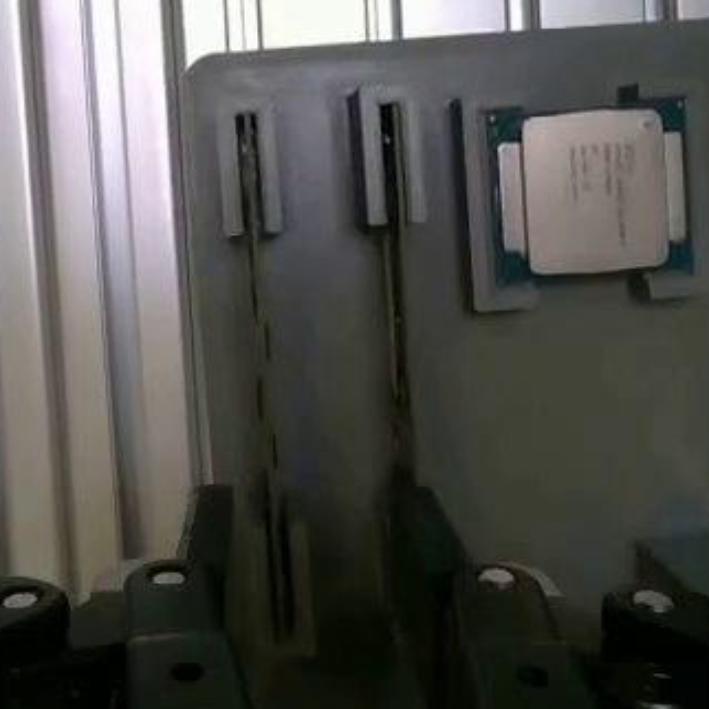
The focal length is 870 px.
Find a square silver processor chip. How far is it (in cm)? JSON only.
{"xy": [593, 164], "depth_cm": 22.6}
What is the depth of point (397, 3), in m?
0.247
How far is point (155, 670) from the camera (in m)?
0.085
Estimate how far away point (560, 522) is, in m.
0.243
